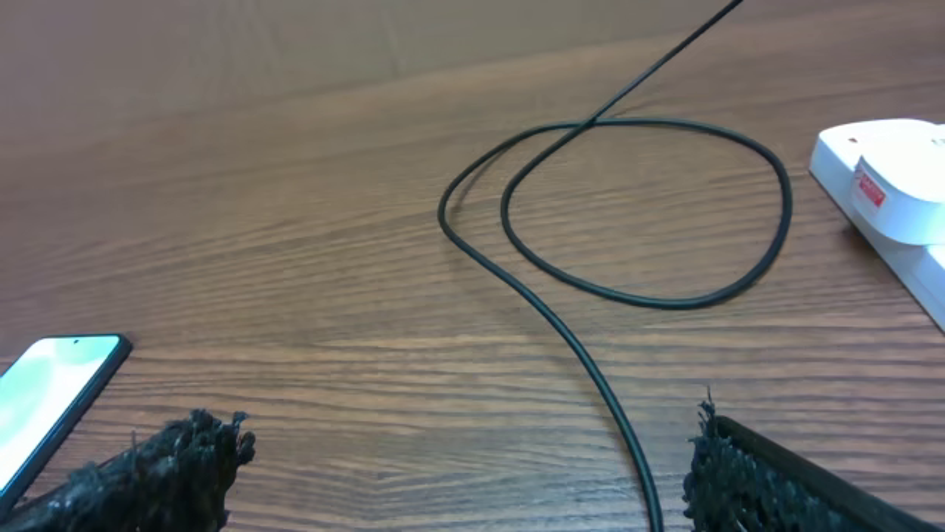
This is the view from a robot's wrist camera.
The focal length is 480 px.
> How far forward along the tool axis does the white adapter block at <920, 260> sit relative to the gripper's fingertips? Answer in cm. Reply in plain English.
The forward offset of the white adapter block at <920, 260> from the gripper's fingertips along the approach axis is 12 centimetres.
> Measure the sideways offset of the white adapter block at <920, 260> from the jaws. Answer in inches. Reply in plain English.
The left/right displacement of the white adapter block at <920, 260> relative to the tool tip is 8 inches to the right.
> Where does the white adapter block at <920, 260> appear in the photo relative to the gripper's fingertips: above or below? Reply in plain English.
The white adapter block at <920, 260> appears above the gripper's fingertips in the photo.
